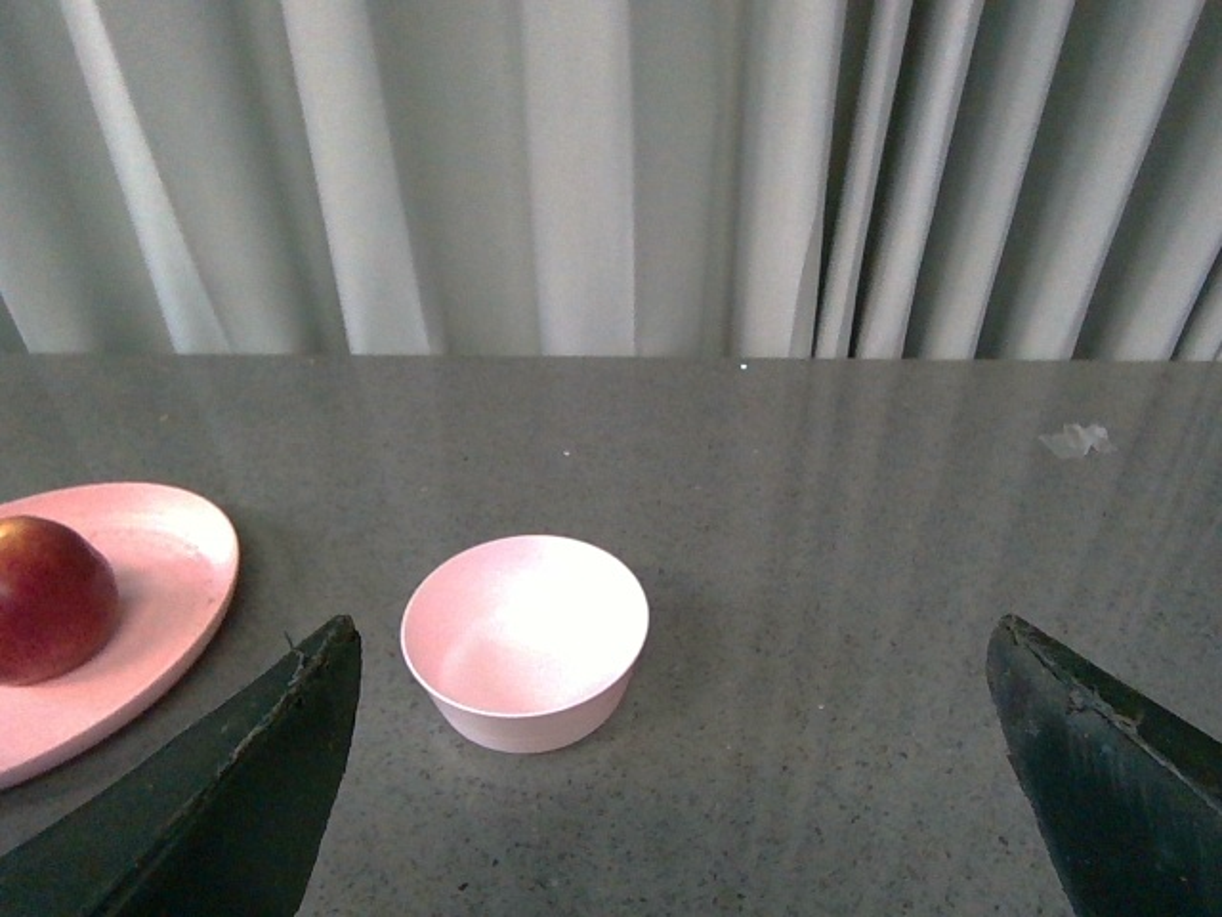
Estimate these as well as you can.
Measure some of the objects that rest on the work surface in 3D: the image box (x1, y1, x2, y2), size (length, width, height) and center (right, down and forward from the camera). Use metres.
1. pink bowl: [401, 535, 649, 753]; [0.115, 0.115, 0.041]; [-0.042, 0.095, 0.388] m

